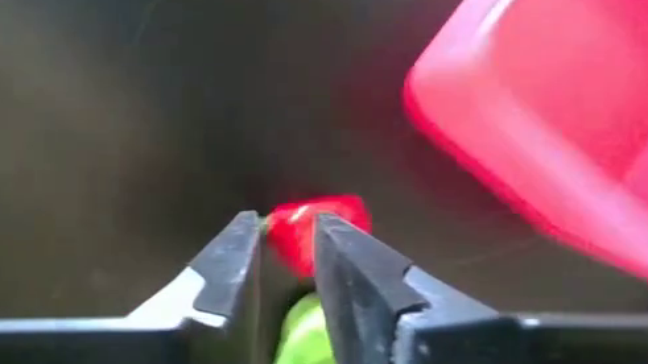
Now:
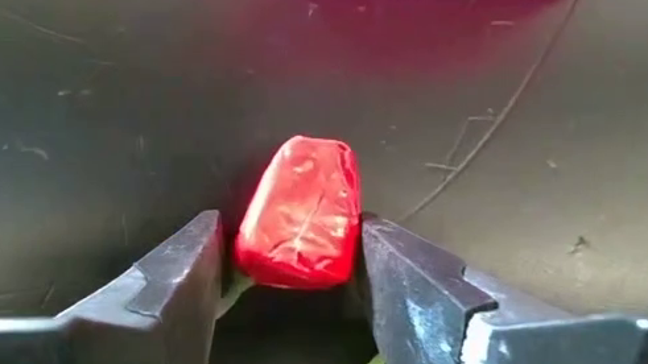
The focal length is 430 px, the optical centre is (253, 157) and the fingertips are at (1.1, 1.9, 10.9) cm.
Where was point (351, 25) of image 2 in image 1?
[425, 168]
